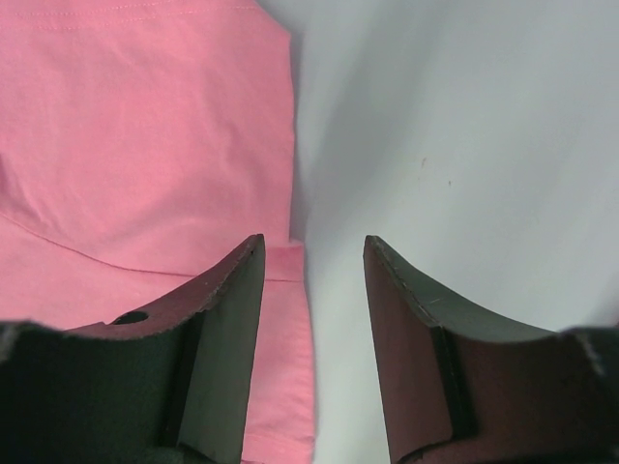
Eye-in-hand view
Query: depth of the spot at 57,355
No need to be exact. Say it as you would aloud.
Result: four centimetres
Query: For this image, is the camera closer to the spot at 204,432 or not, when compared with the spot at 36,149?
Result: yes
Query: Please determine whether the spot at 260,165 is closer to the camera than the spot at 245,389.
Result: no
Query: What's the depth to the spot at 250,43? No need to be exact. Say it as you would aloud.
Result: nineteen centimetres
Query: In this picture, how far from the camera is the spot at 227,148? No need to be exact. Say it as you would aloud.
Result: twenty-one centimetres
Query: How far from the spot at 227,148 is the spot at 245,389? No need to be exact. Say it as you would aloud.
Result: fourteen centimetres
